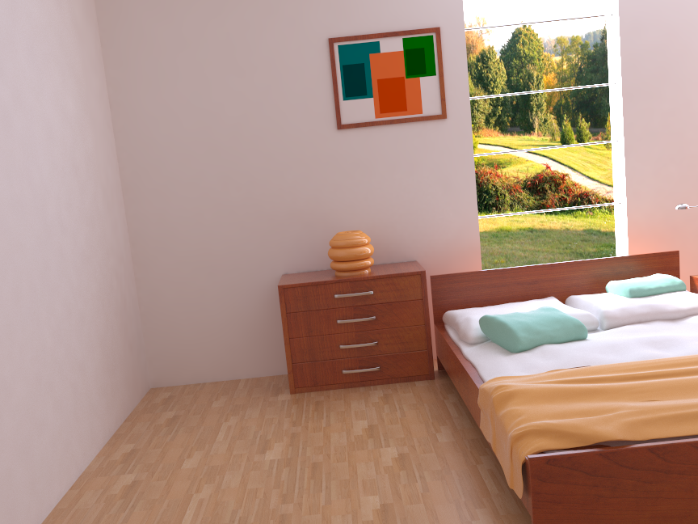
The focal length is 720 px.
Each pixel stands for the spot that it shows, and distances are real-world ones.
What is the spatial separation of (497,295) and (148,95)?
2324 mm

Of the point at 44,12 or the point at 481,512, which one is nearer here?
the point at 481,512

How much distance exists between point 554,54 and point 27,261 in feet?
16.1

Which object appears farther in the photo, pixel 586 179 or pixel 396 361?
pixel 586 179

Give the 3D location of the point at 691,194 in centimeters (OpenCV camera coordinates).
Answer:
(205, -40, 433)

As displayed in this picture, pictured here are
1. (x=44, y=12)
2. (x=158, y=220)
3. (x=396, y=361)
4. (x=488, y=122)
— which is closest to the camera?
(x=44, y=12)

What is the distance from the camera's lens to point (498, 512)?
2453 millimetres

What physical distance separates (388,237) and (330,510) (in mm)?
2042

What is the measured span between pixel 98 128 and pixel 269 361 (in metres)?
1.67

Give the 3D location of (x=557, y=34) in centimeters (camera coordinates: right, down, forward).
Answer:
(179, -195, 620)

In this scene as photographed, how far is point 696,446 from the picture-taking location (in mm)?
2179

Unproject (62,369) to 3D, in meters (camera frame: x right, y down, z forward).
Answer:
(-1.23, 0.46, 3.06)

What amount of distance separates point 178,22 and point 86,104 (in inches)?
30.1

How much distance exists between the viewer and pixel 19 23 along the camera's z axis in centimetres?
301

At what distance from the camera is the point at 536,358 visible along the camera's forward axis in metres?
3.14

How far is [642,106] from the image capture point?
4249mm

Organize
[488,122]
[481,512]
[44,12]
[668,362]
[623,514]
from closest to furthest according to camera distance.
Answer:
[623,514] < [481,512] < [668,362] < [44,12] < [488,122]

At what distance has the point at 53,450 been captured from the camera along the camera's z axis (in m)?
2.88

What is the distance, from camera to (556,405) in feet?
8.28

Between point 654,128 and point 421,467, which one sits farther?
point 654,128

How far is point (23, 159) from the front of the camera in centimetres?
289

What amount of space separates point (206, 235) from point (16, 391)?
5.95 feet

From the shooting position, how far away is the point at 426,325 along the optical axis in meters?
3.96
